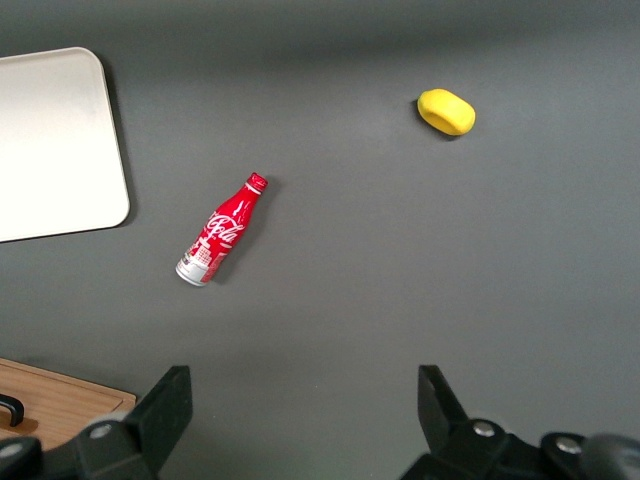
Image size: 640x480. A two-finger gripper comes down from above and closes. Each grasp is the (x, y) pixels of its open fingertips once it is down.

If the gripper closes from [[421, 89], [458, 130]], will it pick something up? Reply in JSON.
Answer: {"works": false, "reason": "finger_hits_object"}

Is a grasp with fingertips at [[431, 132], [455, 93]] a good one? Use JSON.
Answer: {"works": true}

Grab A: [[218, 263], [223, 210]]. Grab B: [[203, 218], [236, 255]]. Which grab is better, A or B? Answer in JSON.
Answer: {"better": "B", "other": "too_narrow"}

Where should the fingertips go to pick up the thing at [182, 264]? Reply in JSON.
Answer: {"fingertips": [[206, 214], [245, 243]]}

